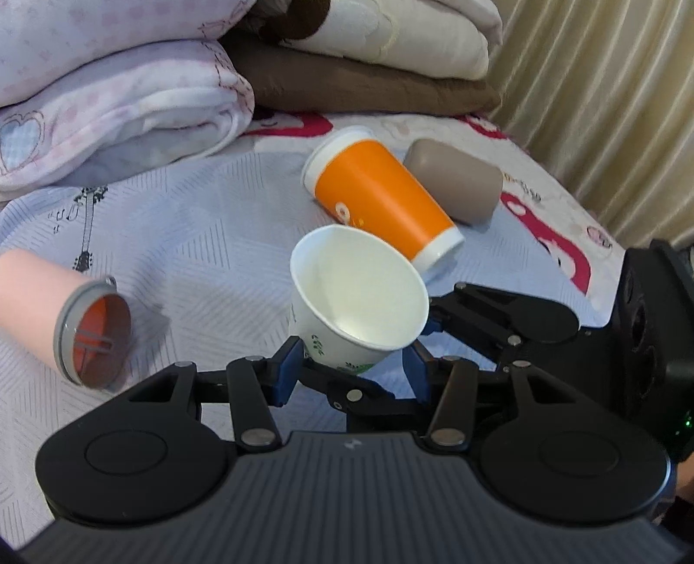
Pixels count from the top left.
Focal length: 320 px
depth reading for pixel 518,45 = 87.1 cm
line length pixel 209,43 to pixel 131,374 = 36.0 cm
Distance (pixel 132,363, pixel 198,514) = 16.4 cm
